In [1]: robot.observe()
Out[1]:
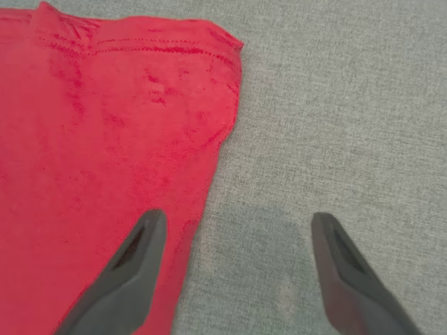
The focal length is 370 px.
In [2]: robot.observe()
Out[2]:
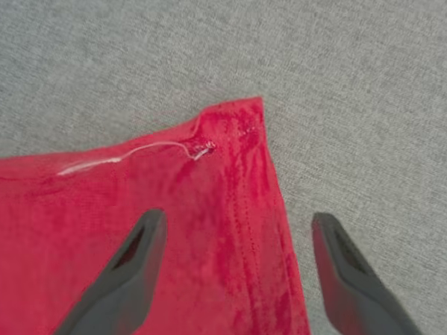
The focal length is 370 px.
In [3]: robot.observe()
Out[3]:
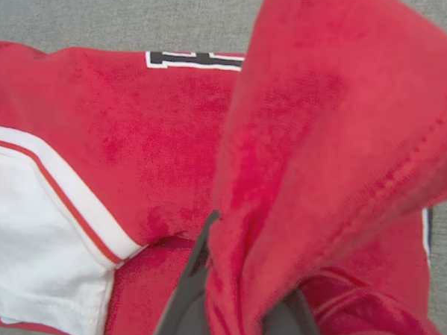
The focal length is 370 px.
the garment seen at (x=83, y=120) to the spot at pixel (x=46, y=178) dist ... 4 centimetres
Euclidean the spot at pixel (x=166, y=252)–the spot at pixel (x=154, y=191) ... 3 centimetres
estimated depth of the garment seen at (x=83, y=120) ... 19 centimetres
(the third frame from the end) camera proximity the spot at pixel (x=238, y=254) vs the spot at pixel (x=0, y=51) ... The spot at pixel (x=238, y=254)
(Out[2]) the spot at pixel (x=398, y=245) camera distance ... 17 centimetres
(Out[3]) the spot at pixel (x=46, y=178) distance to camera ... 19 centimetres
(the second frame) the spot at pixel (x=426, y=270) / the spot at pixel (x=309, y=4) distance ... 14 centimetres
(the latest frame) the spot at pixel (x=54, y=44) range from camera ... 25 centimetres
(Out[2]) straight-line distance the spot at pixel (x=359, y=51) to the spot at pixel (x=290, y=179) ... 7 centimetres
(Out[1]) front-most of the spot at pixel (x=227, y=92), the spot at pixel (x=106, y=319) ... The spot at pixel (x=106, y=319)
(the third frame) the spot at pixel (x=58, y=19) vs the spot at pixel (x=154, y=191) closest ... The spot at pixel (x=154, y=191)
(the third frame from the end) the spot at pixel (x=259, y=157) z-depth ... 19 centimetres
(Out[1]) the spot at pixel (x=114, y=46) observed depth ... 21 centimetres
